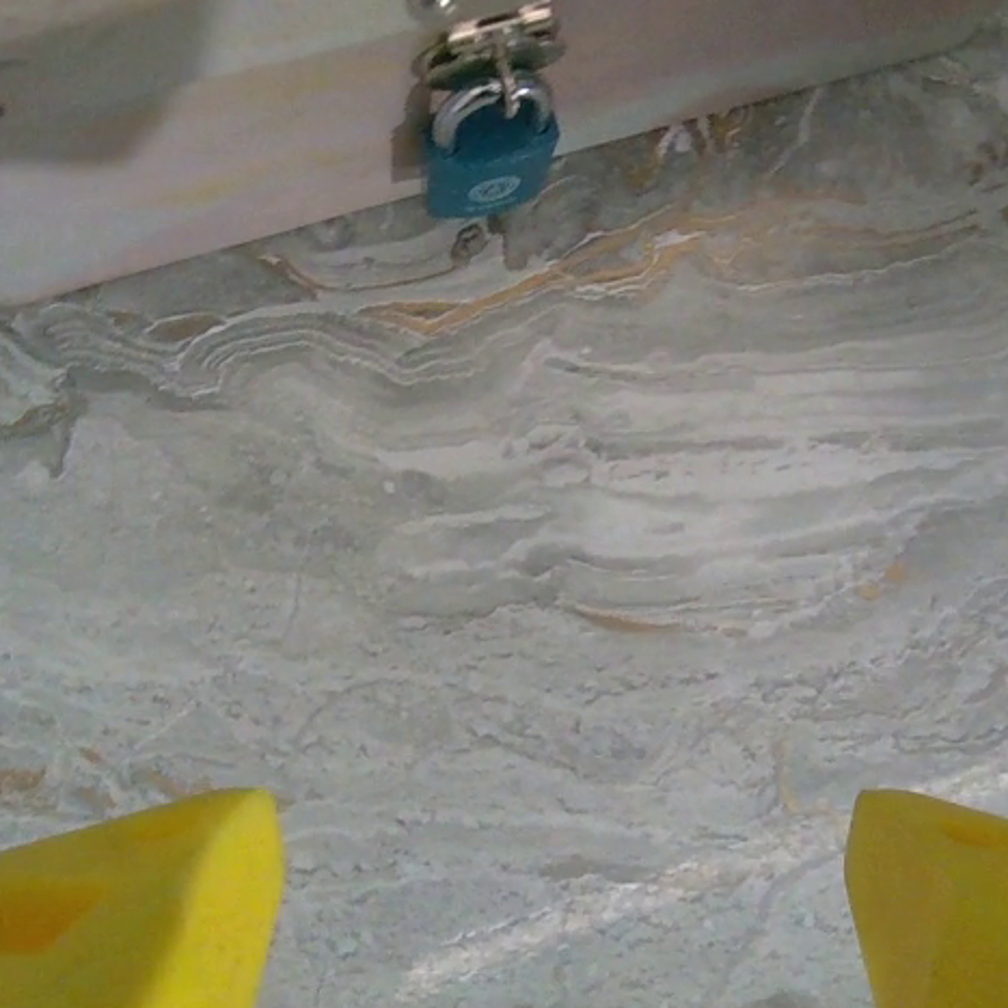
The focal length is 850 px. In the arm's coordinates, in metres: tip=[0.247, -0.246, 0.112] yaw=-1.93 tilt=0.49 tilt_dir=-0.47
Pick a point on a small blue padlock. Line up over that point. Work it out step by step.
Small blue padlock: at (491, 152)
Where the gripper would land: (539, 692)
Gap right in the picture ≈ -0.010 m
Gap up in the picture ≈ 0.100 m
Picture right, in the arm's axes = (cos(yaw), sin(yaw)) = (cos(-1.93), sin(-1.93)) = (-0.352, -0.936)
Picture up, in the arm's axes = (-sin(yaw), cos(yaw)) = (0.936, -0.352)
Move = gap right · picture right + gap up · picture up = -0.010 · (-0.352, -0.936) + 0.100 · (0.936, -0.352) = (0.097, -0.026) m
Goal = tip + move = (0.247, -0.246) + (0.097, -0.026) = (0.344, -0.272) m
Length of the move = √(0.097² + (-0.026)²) = 0.100 m
Lined up to begin with (within 0.02 m)? 0.100 ≥ 0.02, so no
